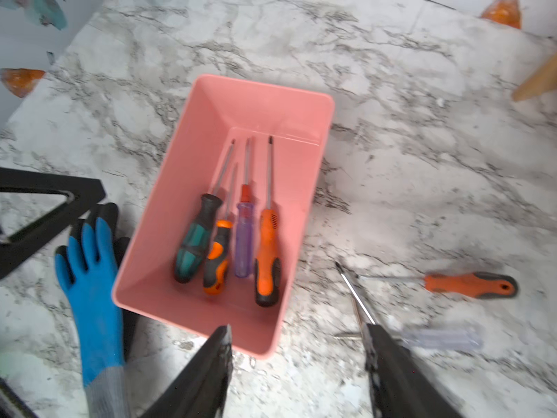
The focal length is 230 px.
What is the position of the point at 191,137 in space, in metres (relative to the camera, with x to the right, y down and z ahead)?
(-0.095, -0.074, 0.265)

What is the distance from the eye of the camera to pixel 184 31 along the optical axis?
38.0 centimetres

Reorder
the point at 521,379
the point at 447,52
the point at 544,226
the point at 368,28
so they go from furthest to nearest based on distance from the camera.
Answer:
the point at 368,28 → the point at 447,52 → the point at 544,226 → the point at 521,379

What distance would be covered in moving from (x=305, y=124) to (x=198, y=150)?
5.08 inches

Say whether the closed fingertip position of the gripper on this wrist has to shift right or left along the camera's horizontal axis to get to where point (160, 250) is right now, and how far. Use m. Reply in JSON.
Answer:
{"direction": "left", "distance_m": 0.131}

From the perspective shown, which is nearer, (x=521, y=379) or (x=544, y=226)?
(x=521, y=379)

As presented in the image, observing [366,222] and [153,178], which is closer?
[366,222]

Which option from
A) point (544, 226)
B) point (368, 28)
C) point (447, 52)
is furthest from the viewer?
point (368, 28)

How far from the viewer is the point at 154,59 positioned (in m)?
0.38

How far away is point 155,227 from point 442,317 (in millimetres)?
313

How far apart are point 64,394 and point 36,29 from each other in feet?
1.74

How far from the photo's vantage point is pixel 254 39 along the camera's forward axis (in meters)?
0.36

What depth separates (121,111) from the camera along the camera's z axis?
1.193 ft

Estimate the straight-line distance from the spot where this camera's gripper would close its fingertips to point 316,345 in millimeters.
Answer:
186

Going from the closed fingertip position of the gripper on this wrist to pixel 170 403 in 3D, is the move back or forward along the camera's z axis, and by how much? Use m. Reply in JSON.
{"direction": "back", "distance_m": 0.032}

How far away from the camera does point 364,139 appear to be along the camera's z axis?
0.972ft

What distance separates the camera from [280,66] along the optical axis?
339 millimetres

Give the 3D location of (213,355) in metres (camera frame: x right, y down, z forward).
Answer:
(-0.022, 0.048, 0.084)

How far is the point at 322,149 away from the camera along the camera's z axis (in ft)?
0.70

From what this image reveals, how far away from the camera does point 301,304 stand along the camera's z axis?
0.872 ft

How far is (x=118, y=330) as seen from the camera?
0.26m

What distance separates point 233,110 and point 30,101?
357mm

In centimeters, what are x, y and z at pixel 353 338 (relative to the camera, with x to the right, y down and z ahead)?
(8.2, 13.0, 24.8)

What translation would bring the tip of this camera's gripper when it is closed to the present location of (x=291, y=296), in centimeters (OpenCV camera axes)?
(1.0, 4.3, 17.5)

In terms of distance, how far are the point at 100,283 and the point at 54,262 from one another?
11.1 centimetres

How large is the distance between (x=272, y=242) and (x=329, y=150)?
0.13 metres

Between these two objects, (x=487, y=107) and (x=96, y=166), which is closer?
(x=487, y=107)
